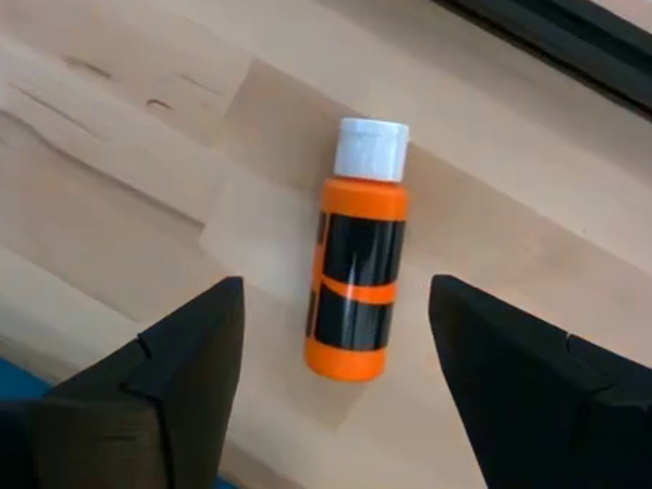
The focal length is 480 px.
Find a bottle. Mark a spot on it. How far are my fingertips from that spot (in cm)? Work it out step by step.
Where the fingertips would meet: at (349, 300), depth ≈ 10.9 cm
Bottle: at (362, 220), depth ≈ 17.4 cm
Ahead = object depth - fingertip depth = 17.4 - 10.9 = 6.5 cm
Right of the fingertips ≈ 1.1 cm
Down from the fingertips ≈ -1.8 cm
Distance = √(ahead² + right² + down²) = √(6.5² + 1.1² + (-1.8)²) = 6.8 cm
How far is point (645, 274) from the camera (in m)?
0.197
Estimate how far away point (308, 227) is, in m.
0.208
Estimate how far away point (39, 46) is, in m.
0.209
